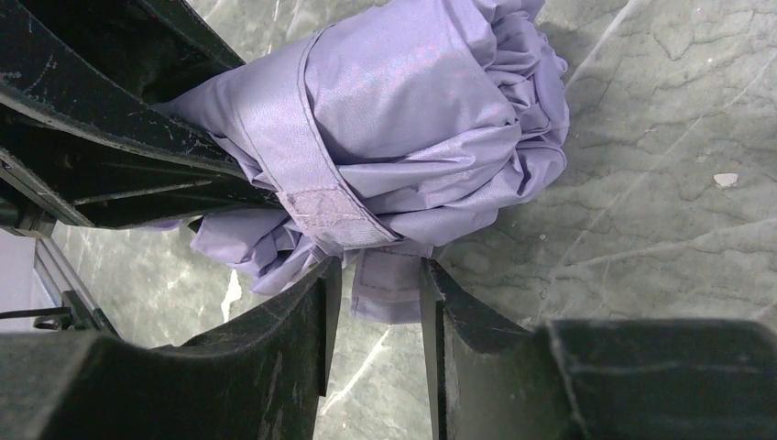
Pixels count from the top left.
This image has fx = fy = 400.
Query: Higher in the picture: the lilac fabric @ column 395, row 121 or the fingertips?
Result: In the picture, the lilac fabric @ column 395, row 121 appears higher than the fingertips.
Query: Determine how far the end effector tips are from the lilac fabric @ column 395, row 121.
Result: Around 6.6 cm, I'd say.
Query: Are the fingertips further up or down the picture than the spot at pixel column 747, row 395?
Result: The fingertips are further up in the picture.
